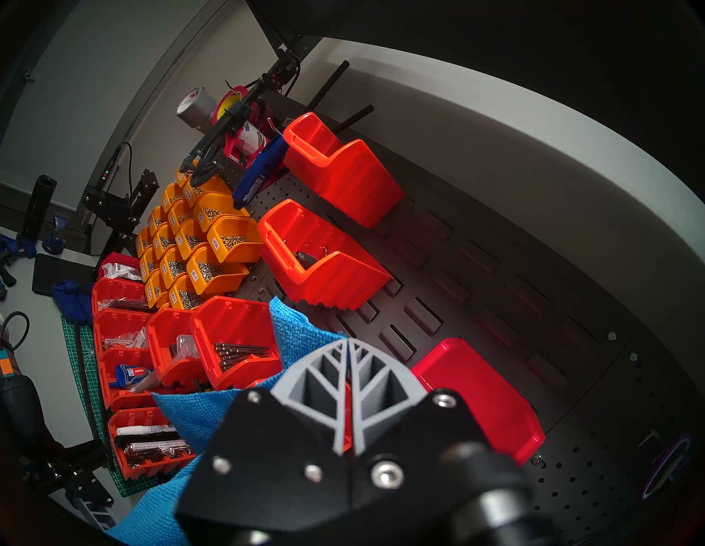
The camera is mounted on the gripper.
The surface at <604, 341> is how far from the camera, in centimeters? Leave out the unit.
24.2

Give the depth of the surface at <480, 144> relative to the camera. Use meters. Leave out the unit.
0.473

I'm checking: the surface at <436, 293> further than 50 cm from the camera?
No

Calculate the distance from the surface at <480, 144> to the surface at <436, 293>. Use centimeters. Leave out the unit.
32.6

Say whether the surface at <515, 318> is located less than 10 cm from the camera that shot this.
No

